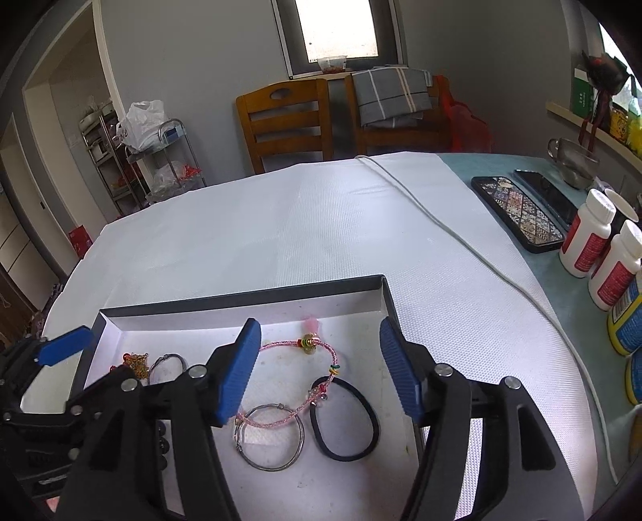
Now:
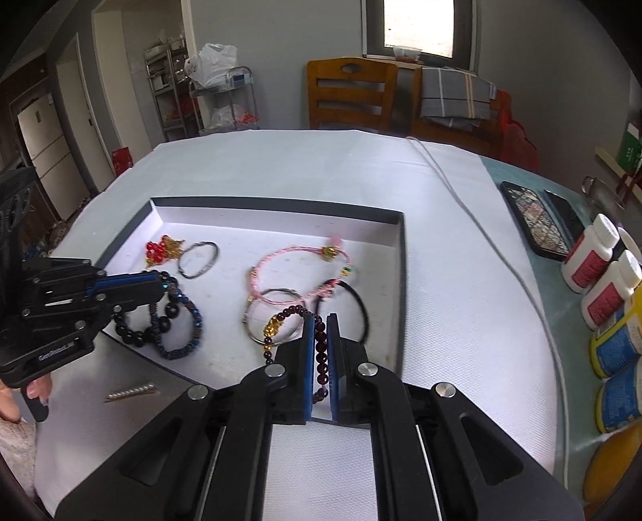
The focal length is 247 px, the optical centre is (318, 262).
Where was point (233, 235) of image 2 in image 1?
[196, 340]
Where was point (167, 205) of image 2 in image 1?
[119, 316]
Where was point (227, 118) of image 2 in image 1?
[169, 178]
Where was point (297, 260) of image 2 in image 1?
[274, 360]
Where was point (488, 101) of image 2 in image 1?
[426, 90]
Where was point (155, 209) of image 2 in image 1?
[108, 320]
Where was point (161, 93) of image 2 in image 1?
[103, 162]
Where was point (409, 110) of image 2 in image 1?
[349, 122]
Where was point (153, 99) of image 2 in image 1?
[97, 170]
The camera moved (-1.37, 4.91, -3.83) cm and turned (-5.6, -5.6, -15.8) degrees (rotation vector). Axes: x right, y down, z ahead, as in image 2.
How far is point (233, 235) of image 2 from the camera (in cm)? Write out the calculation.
Match in image 1: (196, 340)
Lens distortion: too large to triangulate
Depth by eye ≈ 24.8 cm
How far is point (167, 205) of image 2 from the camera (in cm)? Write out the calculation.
Match in image 1: (119, 316)
Lens distortion: too large to triangulate
Depth by eye ≈ 25.4 cm
